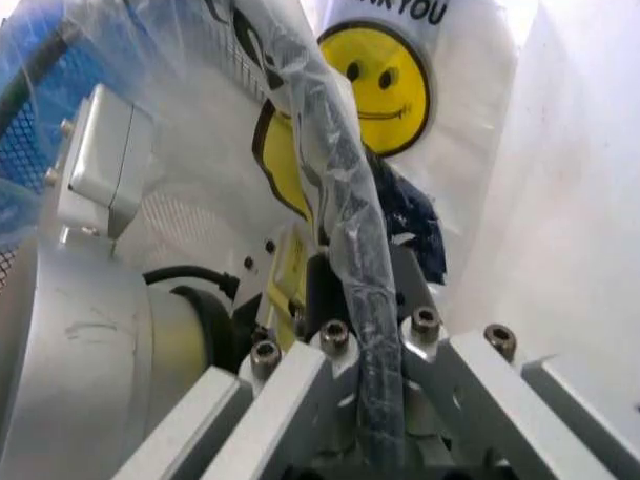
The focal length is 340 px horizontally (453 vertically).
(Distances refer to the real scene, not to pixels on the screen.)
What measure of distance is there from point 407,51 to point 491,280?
23.8cm

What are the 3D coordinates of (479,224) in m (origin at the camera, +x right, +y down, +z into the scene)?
(0.196, -0.015, 0.419)

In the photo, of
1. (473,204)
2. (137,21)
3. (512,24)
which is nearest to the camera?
(137,21)

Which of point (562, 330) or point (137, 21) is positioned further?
point (562, 330)

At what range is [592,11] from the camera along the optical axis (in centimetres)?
32.2

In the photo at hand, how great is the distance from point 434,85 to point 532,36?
0.322 feet

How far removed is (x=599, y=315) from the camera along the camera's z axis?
40.2cm

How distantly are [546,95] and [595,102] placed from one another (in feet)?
0.143

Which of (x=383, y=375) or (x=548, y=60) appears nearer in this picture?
(x=383, y=375)

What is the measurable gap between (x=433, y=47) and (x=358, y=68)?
82mm

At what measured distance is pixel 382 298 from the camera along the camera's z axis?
9.6 centimetres

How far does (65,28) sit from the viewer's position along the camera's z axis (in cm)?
13.5

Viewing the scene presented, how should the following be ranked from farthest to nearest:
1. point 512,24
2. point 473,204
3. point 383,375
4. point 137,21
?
point 473,204, point 512,24, point 137,21, point 383,375

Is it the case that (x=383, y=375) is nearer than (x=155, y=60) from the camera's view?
Yes

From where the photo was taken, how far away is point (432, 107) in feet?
1.254

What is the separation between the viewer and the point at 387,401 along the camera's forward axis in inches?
3.73

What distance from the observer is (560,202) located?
1.249ft

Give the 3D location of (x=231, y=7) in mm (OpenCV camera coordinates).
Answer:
(-28, -54, 105)

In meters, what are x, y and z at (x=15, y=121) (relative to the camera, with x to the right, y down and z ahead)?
(-0.140, -0.041, 0.152)

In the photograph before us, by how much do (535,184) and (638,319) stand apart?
167mm

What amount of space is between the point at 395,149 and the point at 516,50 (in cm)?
14.7

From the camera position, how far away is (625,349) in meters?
0.404

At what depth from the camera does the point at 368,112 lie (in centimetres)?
38.8
